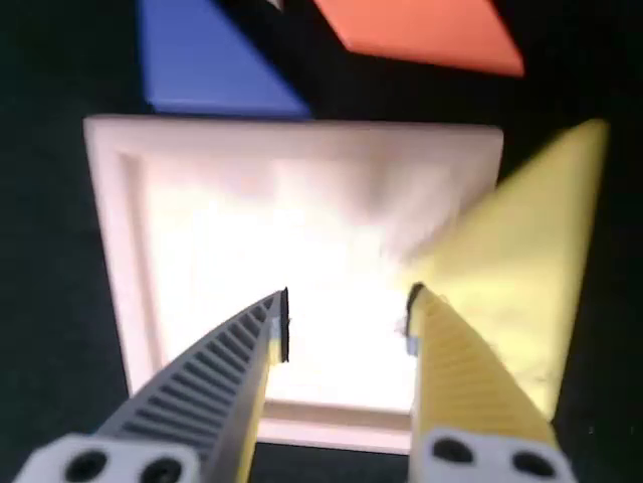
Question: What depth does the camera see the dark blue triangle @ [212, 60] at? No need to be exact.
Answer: 13 cm

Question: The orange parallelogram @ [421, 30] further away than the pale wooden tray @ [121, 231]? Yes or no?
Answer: no

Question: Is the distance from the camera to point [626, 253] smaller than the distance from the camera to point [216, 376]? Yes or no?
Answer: no

